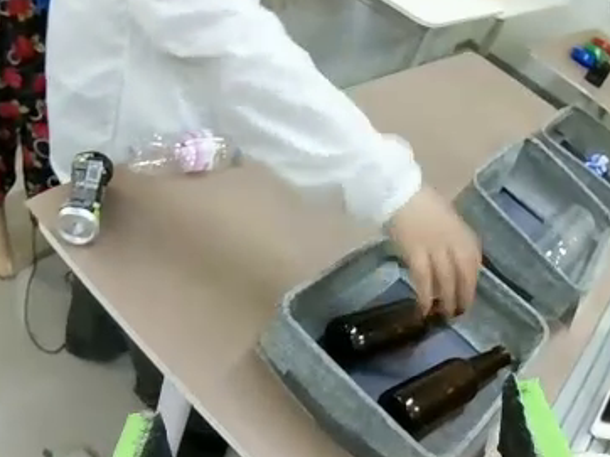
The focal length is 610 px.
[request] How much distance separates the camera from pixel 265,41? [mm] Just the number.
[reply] 565
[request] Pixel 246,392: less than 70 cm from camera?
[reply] Yes.
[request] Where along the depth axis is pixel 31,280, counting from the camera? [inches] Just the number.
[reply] 64.1
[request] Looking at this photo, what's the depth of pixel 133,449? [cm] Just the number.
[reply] 11.5
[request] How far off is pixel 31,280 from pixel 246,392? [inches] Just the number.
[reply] 49.8
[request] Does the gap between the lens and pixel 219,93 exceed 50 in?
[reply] No.
